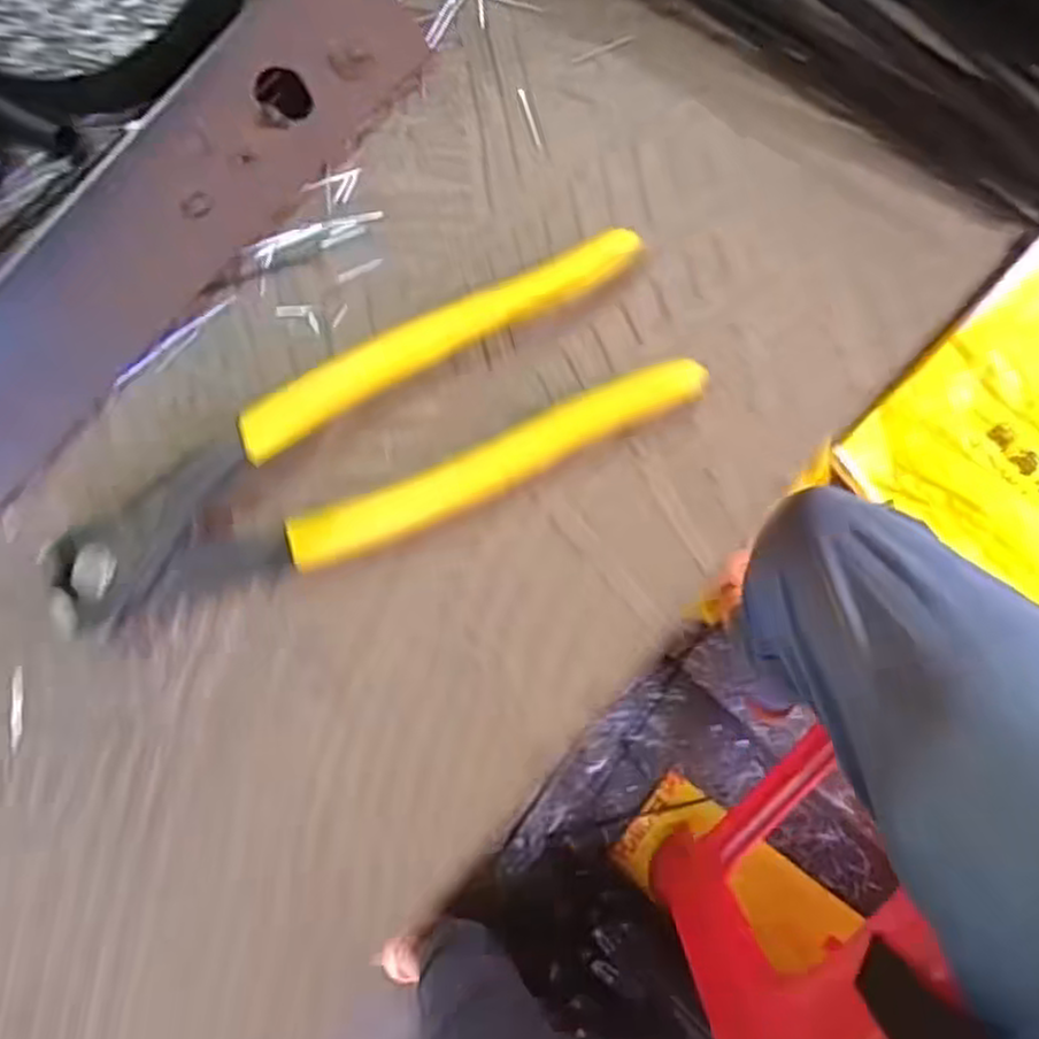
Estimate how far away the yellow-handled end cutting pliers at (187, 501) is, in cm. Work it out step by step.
Edge pixels: (80, 637), (674, 361)
True span across the line of sight ~ 16.9 cm
Apparent span = sqrt((674 - 80)**2 + (637 - 361)**2) = 655 px
Focal length ~ 830 px
Distance from the camera = focal length * true span / apparent span = 830 * 16.9 / 655 = 21.4 cm
